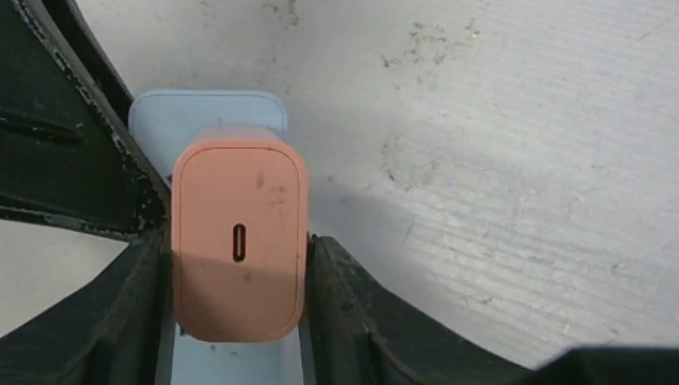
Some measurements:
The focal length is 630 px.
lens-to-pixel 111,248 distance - 27.6 cm
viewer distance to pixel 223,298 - 12.8 cm
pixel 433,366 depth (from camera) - 7.5 cm
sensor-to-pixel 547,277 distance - 22.0 cm
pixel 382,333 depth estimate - 8.8 cm
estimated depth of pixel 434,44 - 25.3 cm
